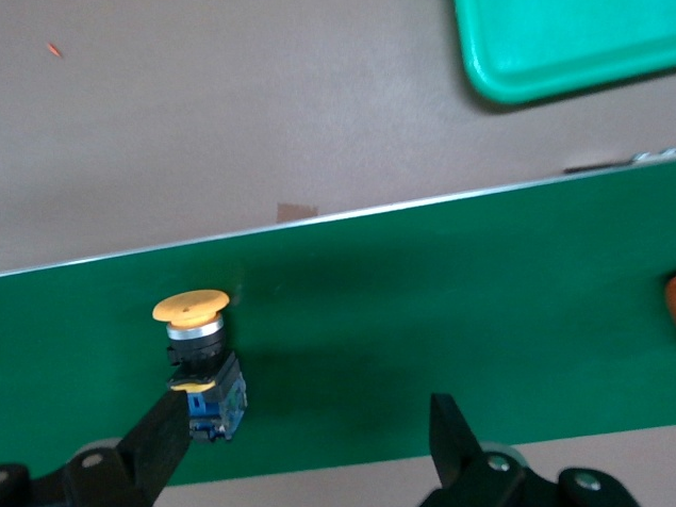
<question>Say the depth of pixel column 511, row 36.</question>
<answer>That's 26.6 centimeters.</answer>
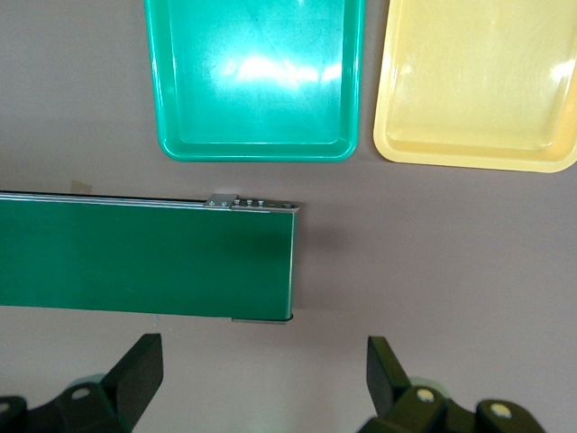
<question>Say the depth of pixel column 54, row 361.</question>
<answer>That's 57.4 centimeters.</answer>
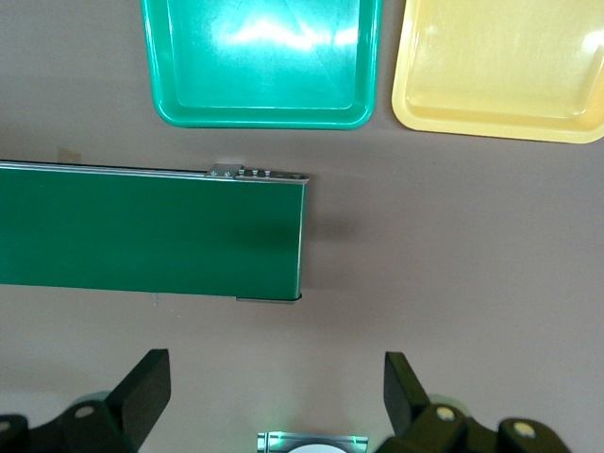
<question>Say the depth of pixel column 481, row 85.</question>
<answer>That's 42.5 centimeters.</answer>
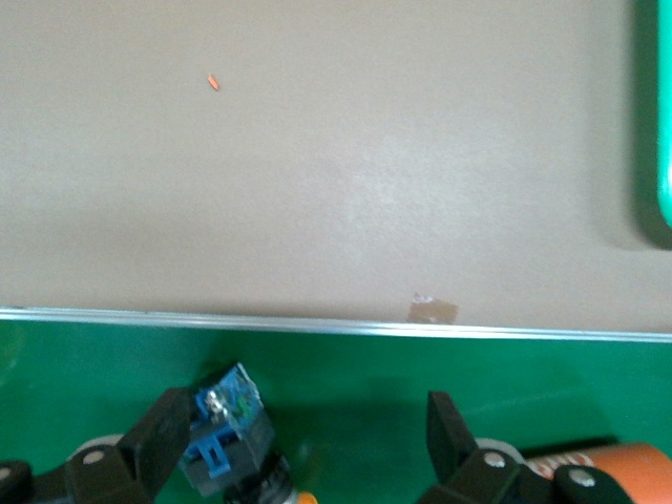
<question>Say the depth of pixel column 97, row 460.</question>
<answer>That's 10.4 centimeters.</answer>
